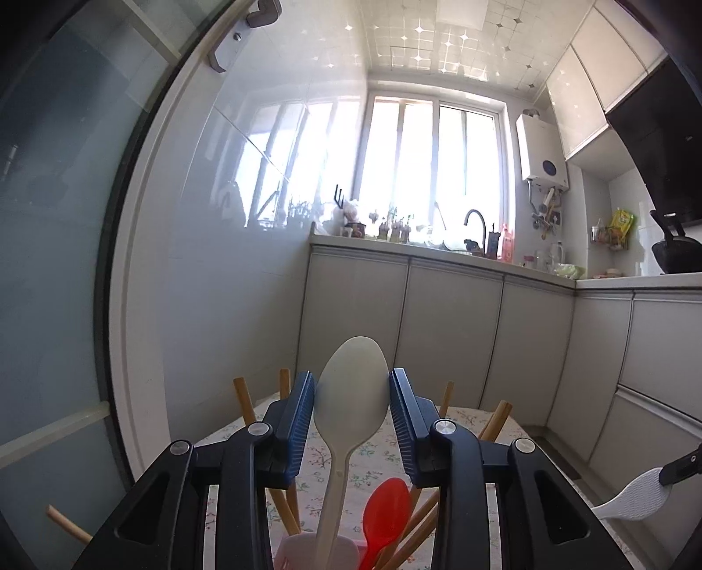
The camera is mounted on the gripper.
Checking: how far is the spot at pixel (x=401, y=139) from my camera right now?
About 1.669 meters
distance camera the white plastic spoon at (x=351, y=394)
About 0.110 meters
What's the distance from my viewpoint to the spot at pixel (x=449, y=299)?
About 1.005 meters
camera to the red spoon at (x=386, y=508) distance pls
About 0.125 meters
